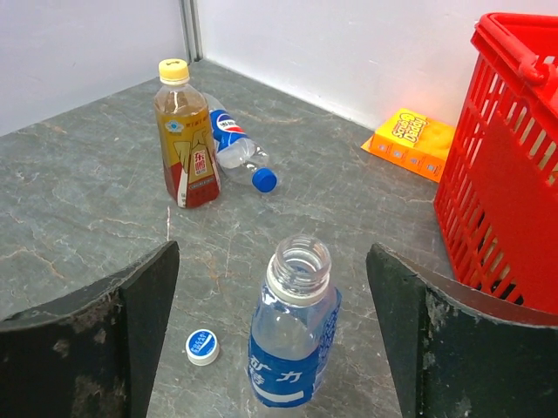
Operator: Robot self-check: advance 300 mm in gripper direction; still short of the red basket at [497, 174]? Return a boolean.
Robot: false
Operator: Quick check: fingertips to the amber bottle at [184, 144], along the approach axis, how far?
Robot: Roughly 227 mm.
Operator: What is the lateral distance, with direction, from the gripper tips to the red basket at [497, 174]?
Robot: Looks like 201 mm to the right.
Operator: Sideways, where's the amber bottle at [184, 144] compared to the fingertips?
Robot: Around 102 mm to the left.
